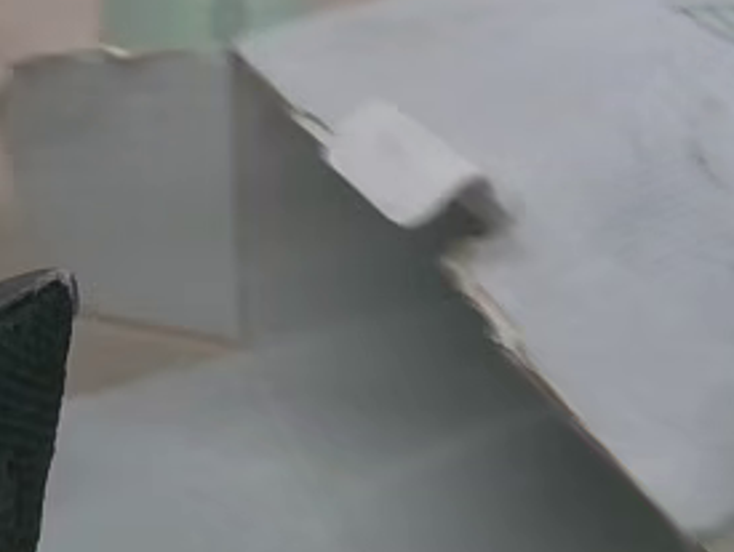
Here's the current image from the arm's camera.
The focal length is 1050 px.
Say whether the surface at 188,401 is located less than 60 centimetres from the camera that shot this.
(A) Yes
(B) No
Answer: A
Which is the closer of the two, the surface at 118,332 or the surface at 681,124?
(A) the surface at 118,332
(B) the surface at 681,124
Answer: B
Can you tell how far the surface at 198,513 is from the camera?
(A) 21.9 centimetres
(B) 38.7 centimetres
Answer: A
